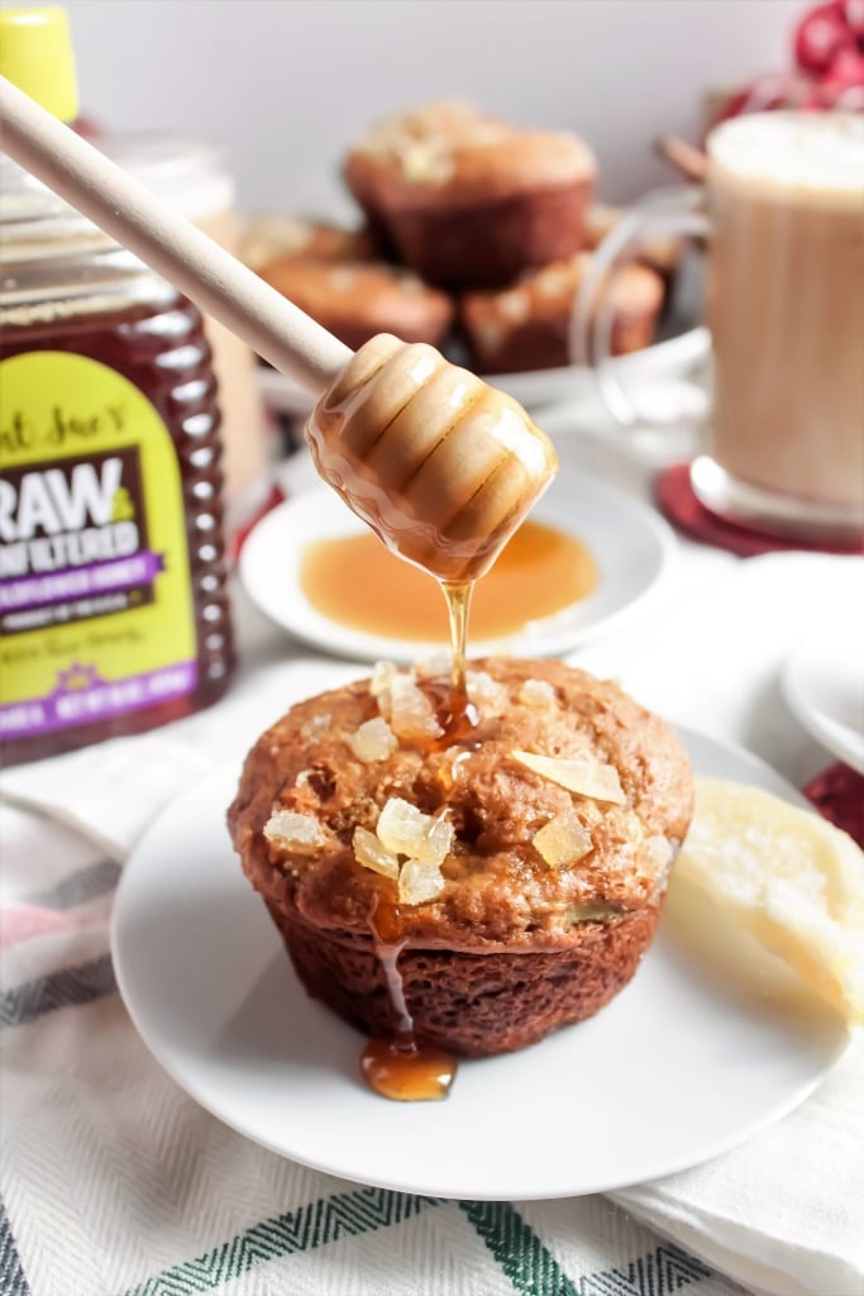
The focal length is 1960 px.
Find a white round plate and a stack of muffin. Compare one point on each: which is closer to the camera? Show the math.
White round plate: pixel (495, 1108), depth ≈ 36.1 cm
Stack of muffin: pixel (461, 243), depth ≈ 66.4 cm
Compare the depths: 36.1 < 66.4
Answer: white round plate
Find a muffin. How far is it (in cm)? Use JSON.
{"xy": [466, 849], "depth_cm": 36.6}
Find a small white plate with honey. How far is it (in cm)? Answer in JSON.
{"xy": [507, 601], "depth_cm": 52.7}
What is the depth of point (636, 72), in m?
0.760
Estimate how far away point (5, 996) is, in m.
0.399
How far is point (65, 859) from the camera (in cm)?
43.9
